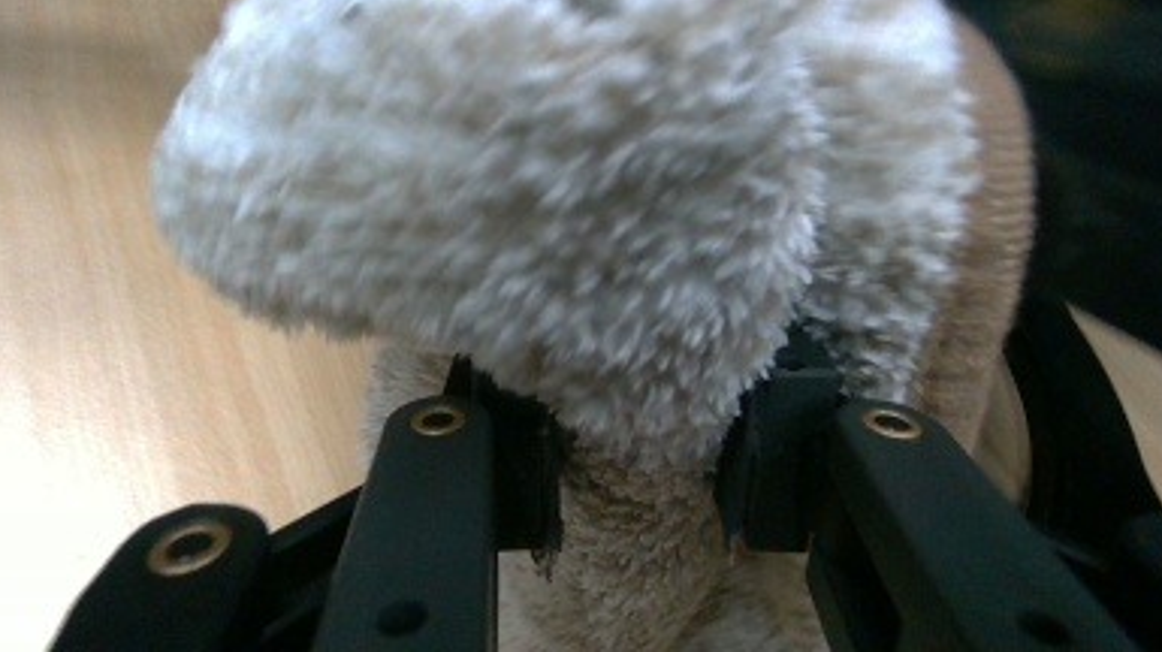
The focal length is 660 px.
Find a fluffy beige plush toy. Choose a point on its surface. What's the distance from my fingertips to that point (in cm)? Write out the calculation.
Where the fingertips would meet: pixel (612, 327), depth ≈ 11.2 cm
Fluffy beige plush toy: pixel (581, 161), depth ≈ 6.8 cm
Ahead = object depth - fingertip depth = 6.8 - 11.2 = -4.4 cm
Right of the fingertips ≈ -0.7 cm
Down from the fingertips ≈ -2.0 cm
Straight-line distance = √(ahead² + right² + down²) = √((-4.4)² + (-0.7)² + (-2.0)²) = 4.9 cm
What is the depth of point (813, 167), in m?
0.075
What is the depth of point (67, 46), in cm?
24.4
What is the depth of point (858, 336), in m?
0.088
